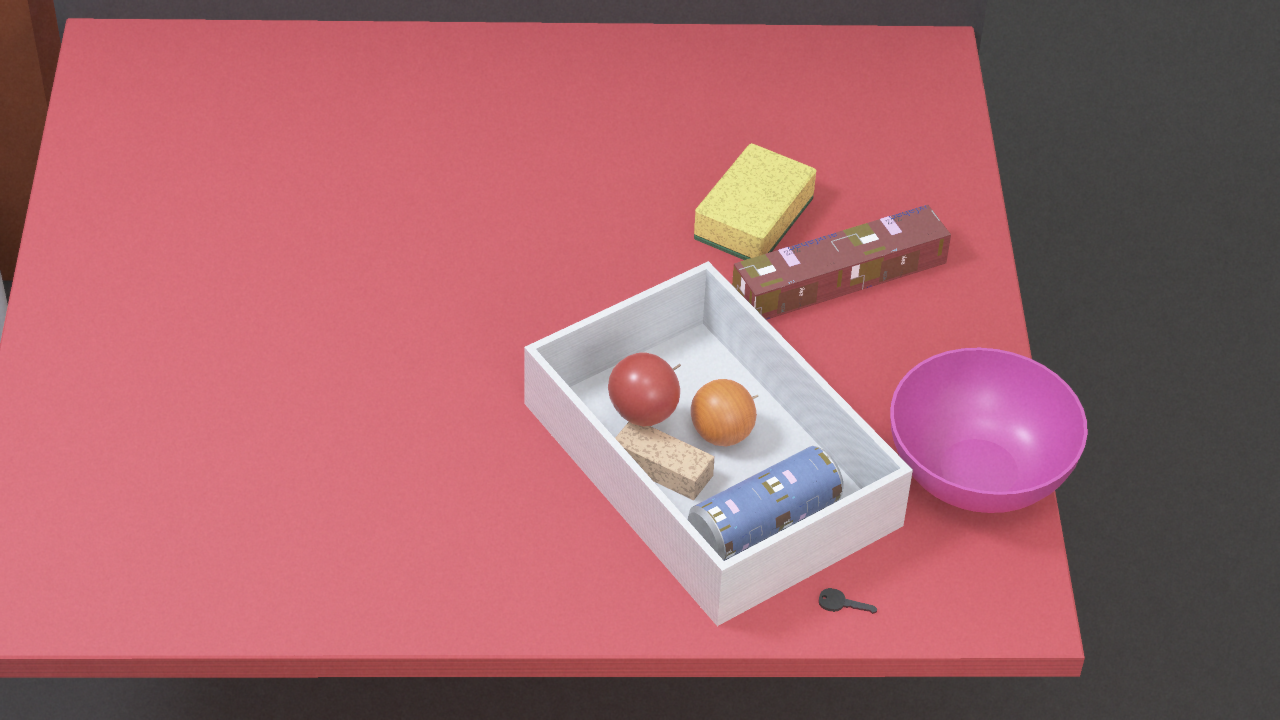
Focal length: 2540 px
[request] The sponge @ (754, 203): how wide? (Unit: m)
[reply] 0.08 metres
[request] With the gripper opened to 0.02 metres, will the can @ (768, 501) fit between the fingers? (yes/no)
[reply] no
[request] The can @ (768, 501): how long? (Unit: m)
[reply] 0.14 metres
